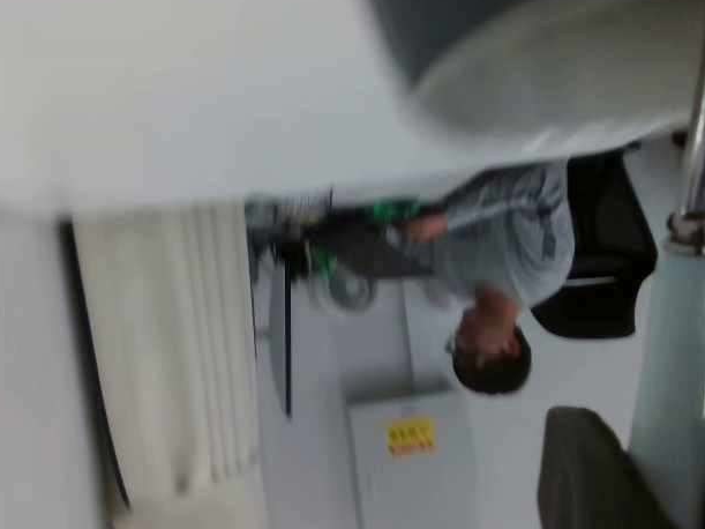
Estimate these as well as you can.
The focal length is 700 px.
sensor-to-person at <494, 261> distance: 175.9 cm.
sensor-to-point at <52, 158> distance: 44.1 cm.
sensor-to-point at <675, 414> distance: 11.5 cm.
